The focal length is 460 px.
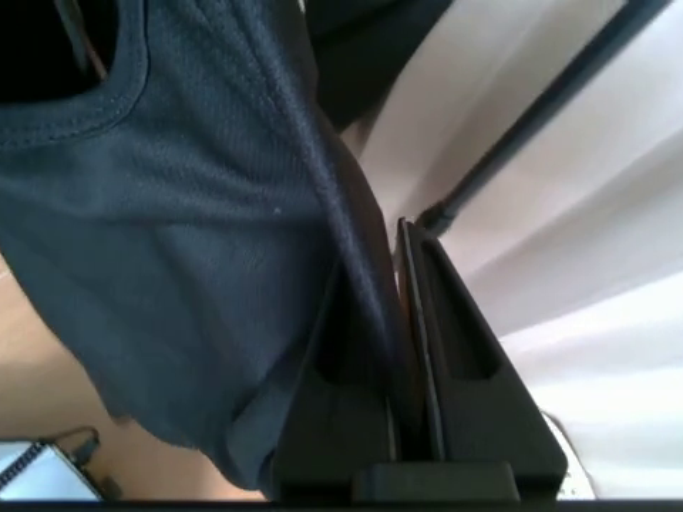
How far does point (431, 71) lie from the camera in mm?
634

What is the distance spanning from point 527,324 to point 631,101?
1.269 ft

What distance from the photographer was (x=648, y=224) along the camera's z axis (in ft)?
1.768

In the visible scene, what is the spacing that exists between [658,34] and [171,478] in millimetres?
1130

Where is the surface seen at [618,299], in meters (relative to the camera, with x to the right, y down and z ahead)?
(0.368, 0.058, 0.591)

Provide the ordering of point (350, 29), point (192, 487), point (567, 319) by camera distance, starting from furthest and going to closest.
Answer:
point (192, 487) > point (567, 319) > point (350, 29)

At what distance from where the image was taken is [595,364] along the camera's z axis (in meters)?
0.734

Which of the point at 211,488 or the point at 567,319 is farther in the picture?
the point at 211,488

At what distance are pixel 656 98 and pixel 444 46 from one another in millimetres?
259

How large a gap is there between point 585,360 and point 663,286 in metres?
0.256

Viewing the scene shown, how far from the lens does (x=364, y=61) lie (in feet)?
2.004

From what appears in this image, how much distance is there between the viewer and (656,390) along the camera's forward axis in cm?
65.3

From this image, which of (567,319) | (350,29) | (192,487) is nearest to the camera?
(350,29)

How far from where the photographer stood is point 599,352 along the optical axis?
71.7 cm

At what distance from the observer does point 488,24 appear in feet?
1.772

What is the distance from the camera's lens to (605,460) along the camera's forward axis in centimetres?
85.3

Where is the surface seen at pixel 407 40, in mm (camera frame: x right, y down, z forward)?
(89, -288, 608)

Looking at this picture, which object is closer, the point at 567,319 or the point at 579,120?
the point at 579,120

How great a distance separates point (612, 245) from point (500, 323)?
0.277 meters

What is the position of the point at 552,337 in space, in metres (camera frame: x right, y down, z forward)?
(0.363, 0.141, 0.769)

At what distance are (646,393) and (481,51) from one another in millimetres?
559

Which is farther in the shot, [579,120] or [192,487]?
[192,487]

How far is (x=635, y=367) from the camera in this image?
2.184 ft
